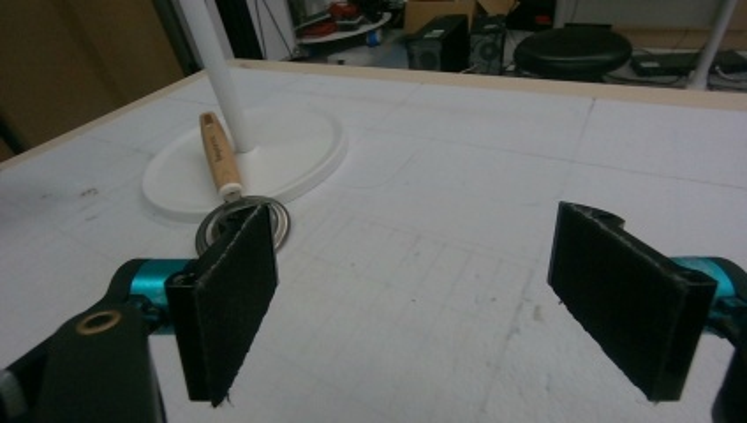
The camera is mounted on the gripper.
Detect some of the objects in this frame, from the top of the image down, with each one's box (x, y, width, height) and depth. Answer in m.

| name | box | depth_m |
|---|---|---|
| brown wooden cabinet | [0, 0, 185, 148] | 1.533 |
| black speaker box | [407, 14, 62, 58] | 1.650 |
| black speaker box | [470, 16, 36, 58] | 1.682 |
| black round stool | [514, 26, 118, 55] | 1.056 |
| white round stand | [143, 108, 204, 114] | 0.384 |

